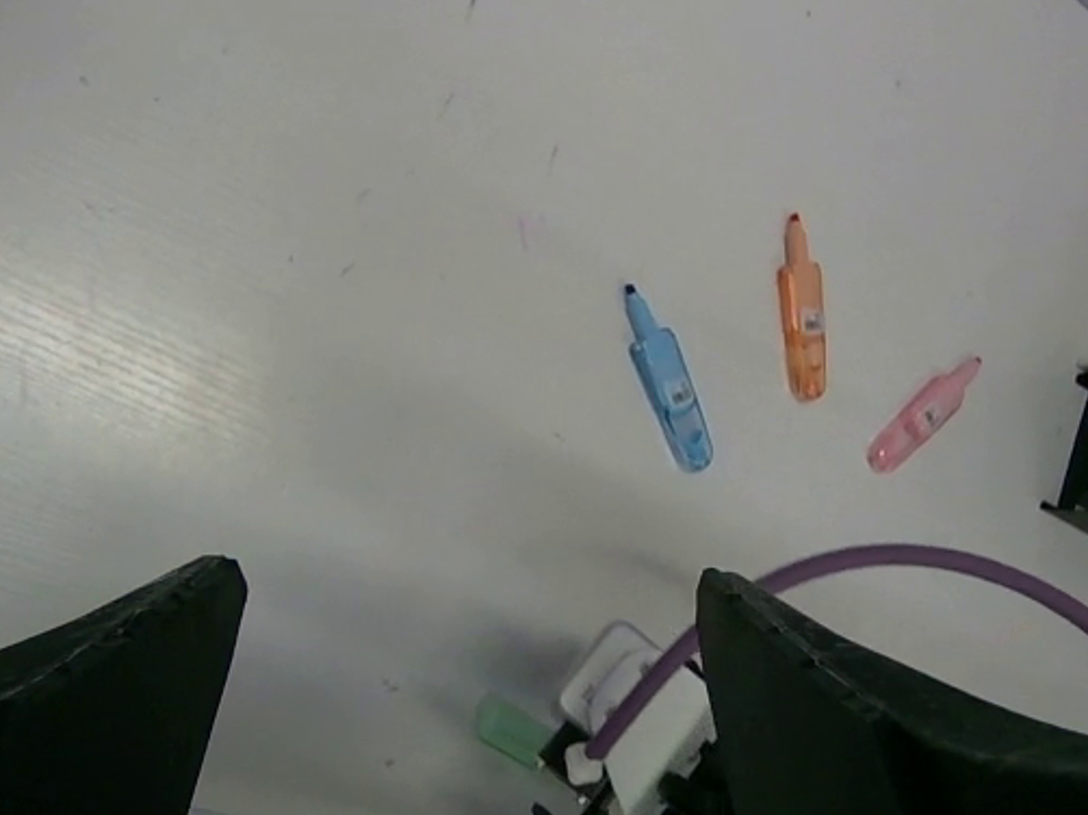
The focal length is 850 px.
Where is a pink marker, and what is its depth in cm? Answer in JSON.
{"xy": [939, 402], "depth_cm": 55.9}
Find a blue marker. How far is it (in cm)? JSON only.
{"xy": [655, 350], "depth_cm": 47.9}
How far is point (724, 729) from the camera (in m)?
0.133
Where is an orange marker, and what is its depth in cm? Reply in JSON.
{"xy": [798, 278], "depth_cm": 51.5}
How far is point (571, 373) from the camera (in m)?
0.473
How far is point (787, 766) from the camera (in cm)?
10.4
